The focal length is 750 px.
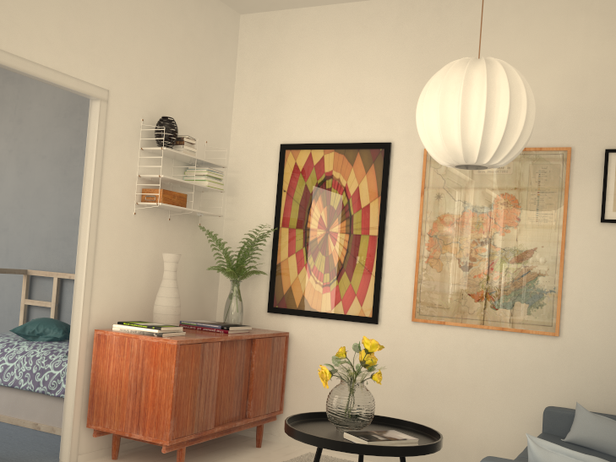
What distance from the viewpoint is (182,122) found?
4709mm

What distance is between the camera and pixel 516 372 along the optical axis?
429 centimetres

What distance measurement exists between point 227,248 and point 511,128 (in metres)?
2.10

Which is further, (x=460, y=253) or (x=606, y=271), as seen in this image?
(x=460, y=253)

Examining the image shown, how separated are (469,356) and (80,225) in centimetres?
233

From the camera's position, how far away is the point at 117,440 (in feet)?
13.4

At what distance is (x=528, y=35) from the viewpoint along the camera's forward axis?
442 centimetres

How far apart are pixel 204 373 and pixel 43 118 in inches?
122

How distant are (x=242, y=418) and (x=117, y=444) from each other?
77 cm

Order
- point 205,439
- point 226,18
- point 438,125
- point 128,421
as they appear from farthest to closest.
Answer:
point 226,18
point 205,439
point 128,421
point 438,125

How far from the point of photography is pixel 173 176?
4.65m

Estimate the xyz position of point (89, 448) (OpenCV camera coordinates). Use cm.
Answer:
(-120, 120, 405)

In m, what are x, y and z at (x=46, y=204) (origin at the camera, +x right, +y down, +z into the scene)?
(-2.10, -0.21, 5.94)

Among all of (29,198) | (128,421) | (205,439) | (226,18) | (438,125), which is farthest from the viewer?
(29,198)

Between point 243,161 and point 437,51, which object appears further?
point 243,161

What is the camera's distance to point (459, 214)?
14.7ft

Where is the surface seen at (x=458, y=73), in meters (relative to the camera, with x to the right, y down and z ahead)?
(0.67, -0.71, 3.43)

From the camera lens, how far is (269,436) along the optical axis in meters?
4.91

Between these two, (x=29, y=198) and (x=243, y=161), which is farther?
(x=29, y=198)

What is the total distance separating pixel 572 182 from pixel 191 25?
249 cm

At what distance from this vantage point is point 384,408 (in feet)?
15.1

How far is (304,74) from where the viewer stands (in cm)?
503

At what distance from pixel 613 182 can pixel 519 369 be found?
3.77ft
